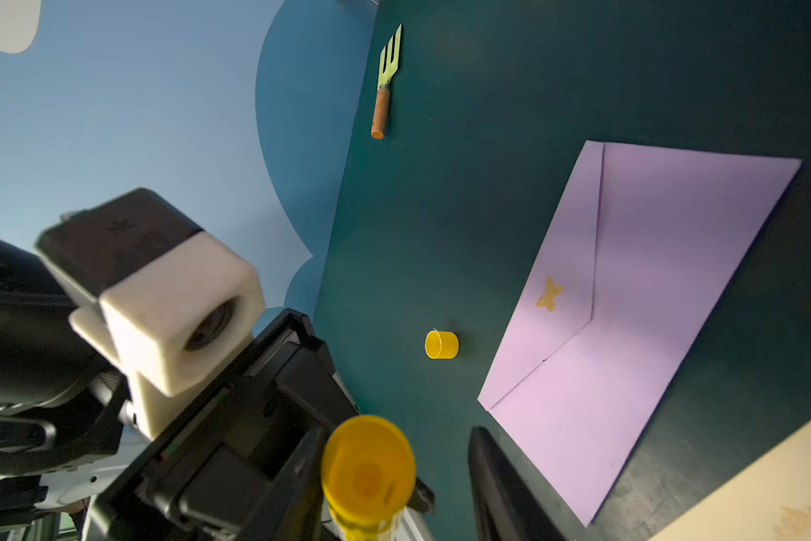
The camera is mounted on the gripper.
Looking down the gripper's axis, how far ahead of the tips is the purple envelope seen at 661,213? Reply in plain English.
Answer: For the fingertips to be even with the purple envelope seen at 661,213, the arm must advance 5.1 in.
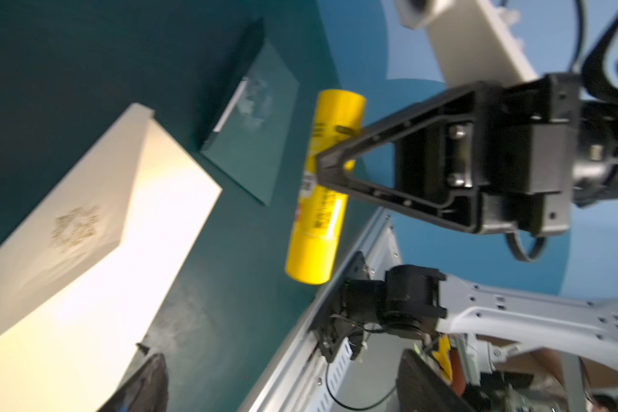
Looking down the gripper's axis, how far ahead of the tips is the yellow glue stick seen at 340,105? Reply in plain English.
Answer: For the fingertips to be even with the yellow glue stick seen at 340,105, the arm must advance 3.5 in.
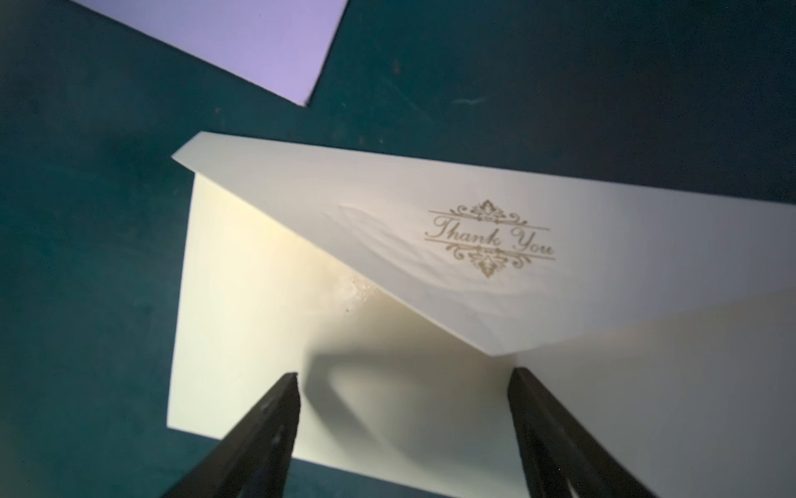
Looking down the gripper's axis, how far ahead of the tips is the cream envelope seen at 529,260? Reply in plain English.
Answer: For the fingertips to be even with the cream envelope seen at 529,260, the arm must advance 0.8 in.
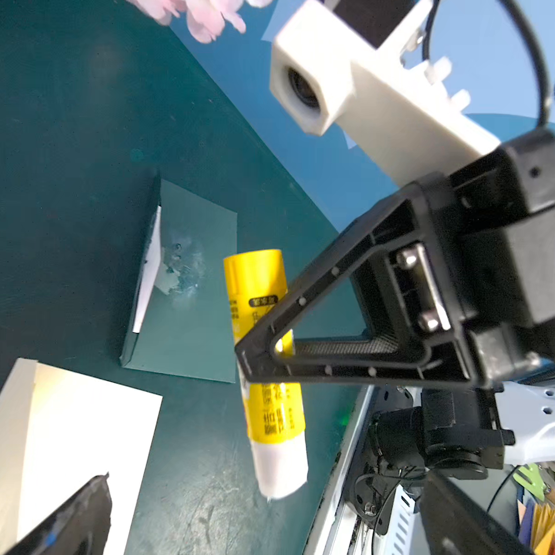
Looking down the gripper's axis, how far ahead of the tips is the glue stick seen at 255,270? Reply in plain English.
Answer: For the fingertips to be even with the glue stick seen at 255,270, the arm must advance 2.2 in.
